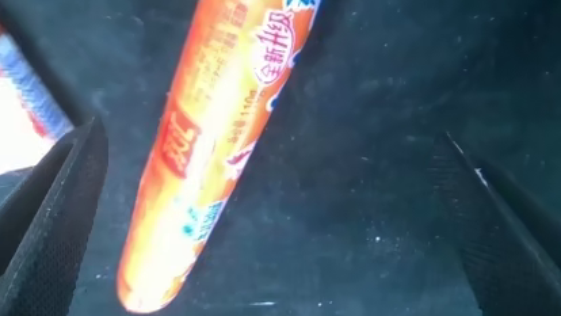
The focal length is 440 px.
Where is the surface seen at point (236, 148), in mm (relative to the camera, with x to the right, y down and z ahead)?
(-13, -3, 127)

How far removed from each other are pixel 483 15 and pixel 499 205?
0.06 metres

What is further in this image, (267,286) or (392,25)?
(267,286)

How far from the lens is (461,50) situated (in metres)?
0.14

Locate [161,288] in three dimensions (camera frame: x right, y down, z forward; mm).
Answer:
(-47, 52, 170)

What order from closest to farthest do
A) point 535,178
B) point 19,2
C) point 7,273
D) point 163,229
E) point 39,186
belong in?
point 7,273 < point 39,186 < point 19,2 < point 163,229 < point 535,178

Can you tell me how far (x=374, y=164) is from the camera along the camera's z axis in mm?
166

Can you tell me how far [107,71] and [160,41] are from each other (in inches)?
0.83

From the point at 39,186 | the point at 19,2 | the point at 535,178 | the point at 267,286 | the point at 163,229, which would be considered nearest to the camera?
the point at 39,186

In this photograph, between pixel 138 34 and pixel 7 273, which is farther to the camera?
pixel 138 34

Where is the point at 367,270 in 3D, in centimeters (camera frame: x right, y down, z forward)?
(4.0, 5.2, 20.9)

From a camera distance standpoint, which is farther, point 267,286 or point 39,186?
point 267,286

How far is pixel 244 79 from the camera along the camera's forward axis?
4.34 inches

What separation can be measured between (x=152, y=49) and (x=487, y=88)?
105mm

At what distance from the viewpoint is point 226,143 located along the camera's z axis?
12.4cm

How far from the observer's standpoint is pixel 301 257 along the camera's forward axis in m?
0.20

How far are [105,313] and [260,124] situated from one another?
167mm

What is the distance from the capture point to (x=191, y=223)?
14.5cm

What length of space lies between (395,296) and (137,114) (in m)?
0.15

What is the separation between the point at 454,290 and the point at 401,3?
0.492 ft

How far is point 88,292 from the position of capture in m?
0.22

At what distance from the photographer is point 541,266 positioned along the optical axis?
0.09m

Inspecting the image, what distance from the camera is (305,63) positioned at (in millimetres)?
136
